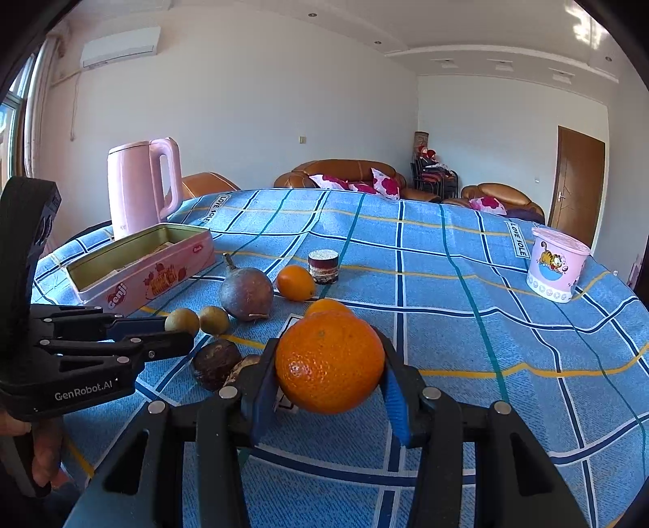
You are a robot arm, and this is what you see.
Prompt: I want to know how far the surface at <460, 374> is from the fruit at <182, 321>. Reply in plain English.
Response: The distance of the surface at <460, 374> from the fruit at <182, 321> is about 204 millimeters.

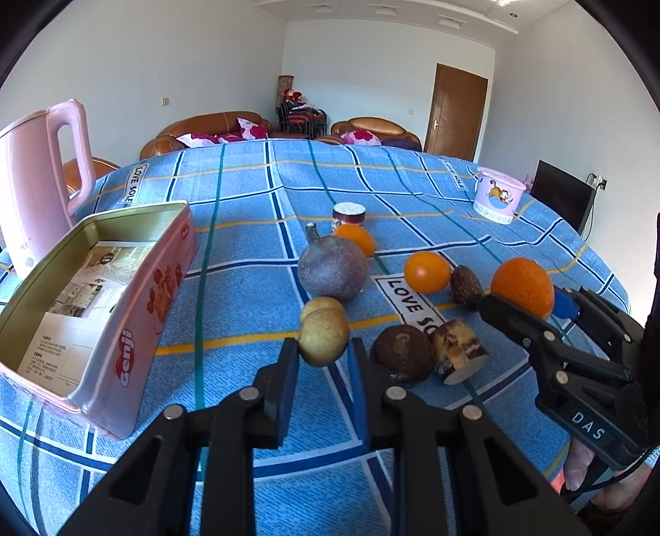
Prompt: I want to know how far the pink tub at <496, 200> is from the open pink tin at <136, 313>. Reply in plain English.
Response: The distance of the pink tub at <496, 200> from the open pink tin at <136, 313> is about 503 millimeters.

